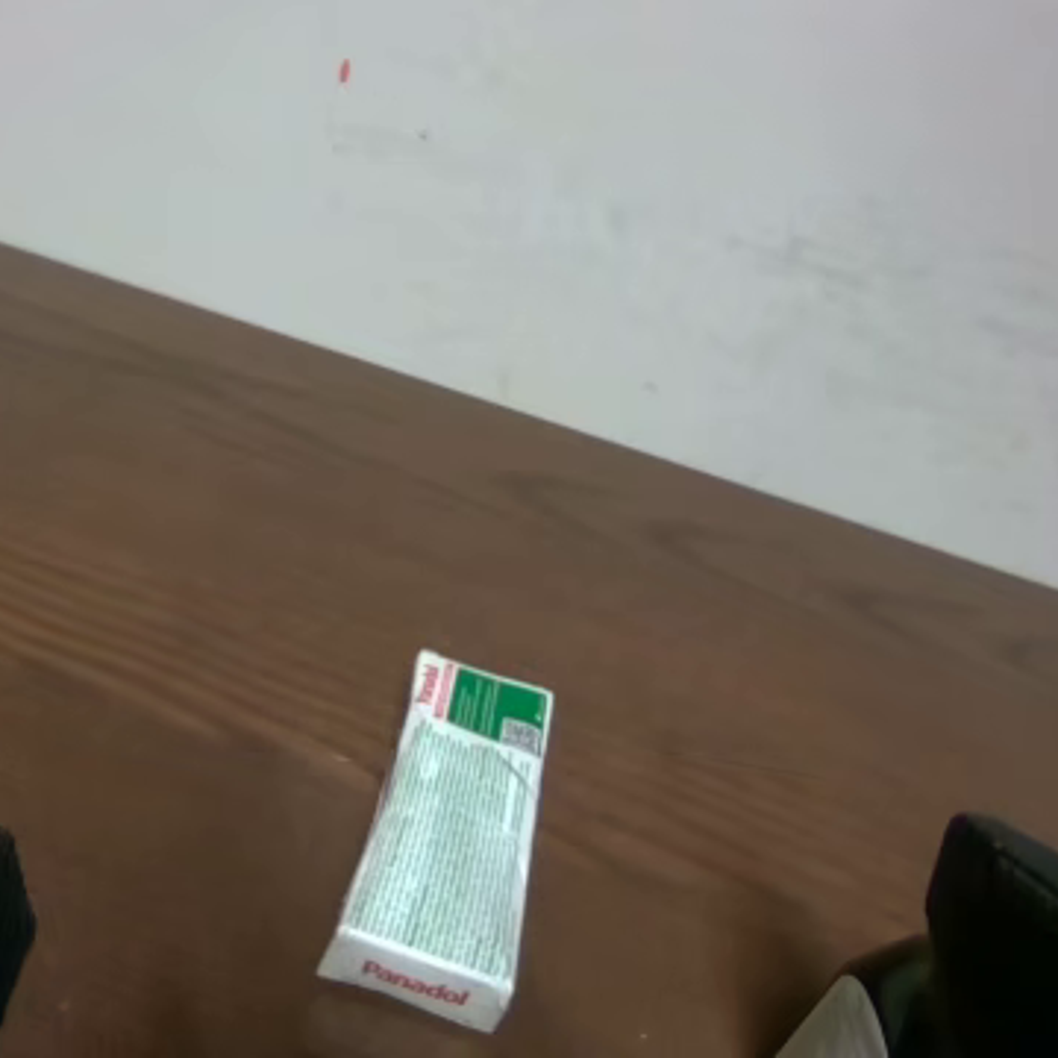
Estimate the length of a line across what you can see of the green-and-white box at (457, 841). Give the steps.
Physical size: about 4.6 cm
Endpoints: (377, 816), (528, 864)
Size in pixels = sqrt((528 - 377)^2 + (864 - 816)^2) = 158 px
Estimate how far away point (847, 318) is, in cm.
55.0
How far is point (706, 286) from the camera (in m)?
0.557
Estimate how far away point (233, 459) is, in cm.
48.1
